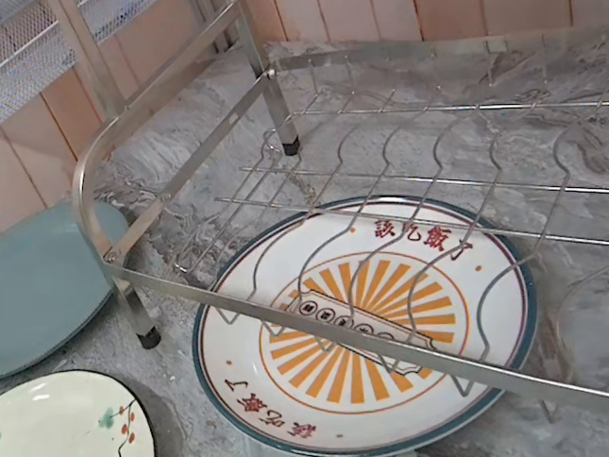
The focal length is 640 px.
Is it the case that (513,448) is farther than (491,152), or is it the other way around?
(491,152)

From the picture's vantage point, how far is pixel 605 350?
40.5 centimetres

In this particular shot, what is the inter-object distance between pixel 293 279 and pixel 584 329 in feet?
0.578

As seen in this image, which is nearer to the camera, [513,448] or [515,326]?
[513,448]

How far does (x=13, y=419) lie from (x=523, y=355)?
342 millimetres

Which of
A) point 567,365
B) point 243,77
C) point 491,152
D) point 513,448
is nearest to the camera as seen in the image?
point 513,448

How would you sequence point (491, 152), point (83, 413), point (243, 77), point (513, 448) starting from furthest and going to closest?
point (243, 77), point (491, 152), point (83, 413), point (513, 448)

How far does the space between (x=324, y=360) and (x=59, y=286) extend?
0.274 m

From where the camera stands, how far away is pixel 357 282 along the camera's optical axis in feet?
1.592

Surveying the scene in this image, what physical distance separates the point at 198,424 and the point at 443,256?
19.5 cm

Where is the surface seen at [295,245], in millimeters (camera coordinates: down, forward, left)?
(12, 530, 13)

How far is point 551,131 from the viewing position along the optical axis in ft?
1.798

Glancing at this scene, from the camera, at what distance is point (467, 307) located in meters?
0.444

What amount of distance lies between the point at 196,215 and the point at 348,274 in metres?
0.178

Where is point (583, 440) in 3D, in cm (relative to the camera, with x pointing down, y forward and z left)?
(9.3, 37.2, -12.3)

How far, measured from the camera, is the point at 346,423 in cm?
40.1

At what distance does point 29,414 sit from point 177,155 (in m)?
0.334

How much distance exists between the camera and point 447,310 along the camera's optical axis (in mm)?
447

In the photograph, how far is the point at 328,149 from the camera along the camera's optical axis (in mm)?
621

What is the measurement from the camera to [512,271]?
0.456 metres

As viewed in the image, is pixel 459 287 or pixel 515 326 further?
pixel 459 287

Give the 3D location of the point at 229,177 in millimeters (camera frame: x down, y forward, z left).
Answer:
(-48, 640, 77)

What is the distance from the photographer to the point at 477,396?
38.6 cm
